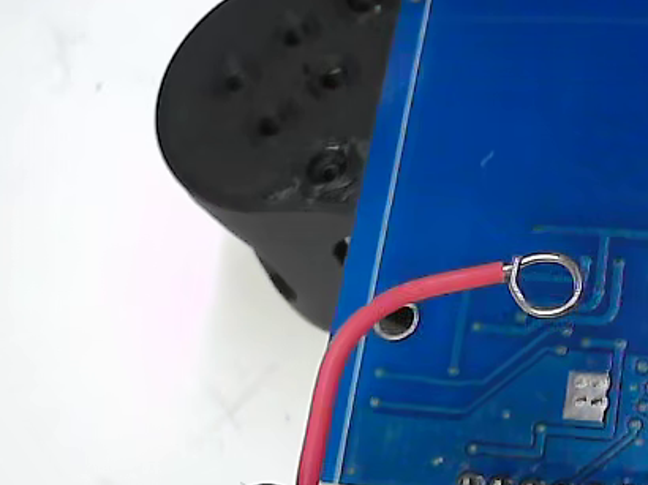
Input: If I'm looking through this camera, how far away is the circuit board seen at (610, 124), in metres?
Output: About 0.191 metres from the camera.
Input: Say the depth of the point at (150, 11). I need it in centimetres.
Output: It's 35.2 centimetres away.
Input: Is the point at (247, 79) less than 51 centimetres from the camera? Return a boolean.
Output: True
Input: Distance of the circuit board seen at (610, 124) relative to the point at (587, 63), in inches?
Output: Roughly 0.6 inches in a straight line.
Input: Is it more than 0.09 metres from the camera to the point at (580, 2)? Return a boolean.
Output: True
